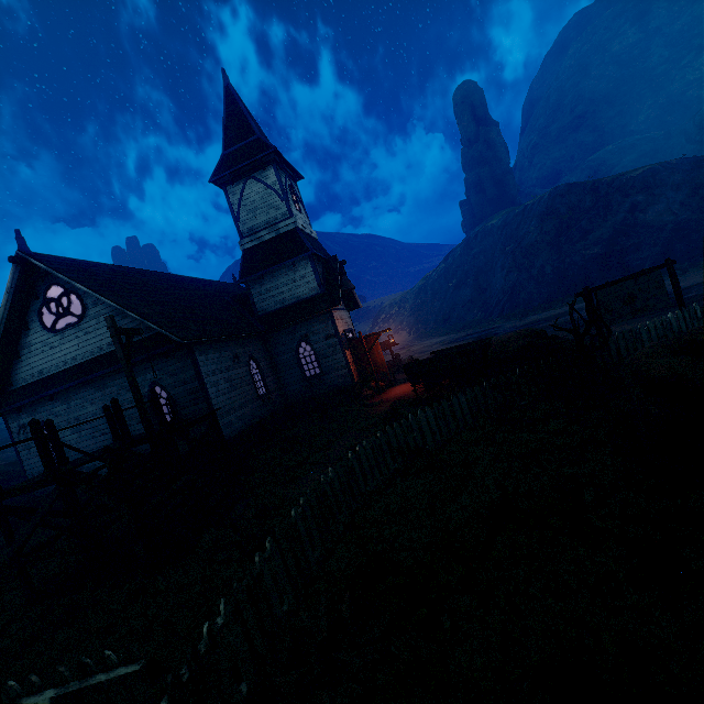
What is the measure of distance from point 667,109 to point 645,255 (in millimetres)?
67842

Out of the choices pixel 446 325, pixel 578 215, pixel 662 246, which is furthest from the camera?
pixel 446 325

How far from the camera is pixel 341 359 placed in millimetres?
18141

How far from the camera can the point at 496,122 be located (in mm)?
67500

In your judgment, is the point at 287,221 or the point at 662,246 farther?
the point at 662,246

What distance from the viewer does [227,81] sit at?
1977 cm

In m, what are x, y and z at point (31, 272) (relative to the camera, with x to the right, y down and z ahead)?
(-12.70, -3.16, 13.95)

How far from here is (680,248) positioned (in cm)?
2834

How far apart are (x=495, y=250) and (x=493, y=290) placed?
8.90 m

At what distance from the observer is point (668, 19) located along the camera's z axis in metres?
78.9

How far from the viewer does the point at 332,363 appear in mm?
18266

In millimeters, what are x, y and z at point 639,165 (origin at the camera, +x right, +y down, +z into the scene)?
(50947, -33023, 62344)

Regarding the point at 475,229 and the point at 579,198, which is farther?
the point at 475,229

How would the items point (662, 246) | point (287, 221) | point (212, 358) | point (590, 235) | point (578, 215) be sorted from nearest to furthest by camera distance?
point (212, 358) → point (287, 221) → point (662, 246) → point (590, 235) → point (578, 215)

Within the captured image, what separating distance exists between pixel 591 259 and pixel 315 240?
28404 mm

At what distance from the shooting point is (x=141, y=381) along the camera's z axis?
1373cm

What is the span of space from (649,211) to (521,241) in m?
13.5

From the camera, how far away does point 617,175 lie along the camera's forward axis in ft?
120

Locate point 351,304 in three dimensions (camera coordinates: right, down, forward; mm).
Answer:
(-35, -3005, 22109)

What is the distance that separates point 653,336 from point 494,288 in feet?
127

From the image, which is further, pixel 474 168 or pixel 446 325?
pixel 474 168

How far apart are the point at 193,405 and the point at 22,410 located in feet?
27.7

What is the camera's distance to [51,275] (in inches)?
556
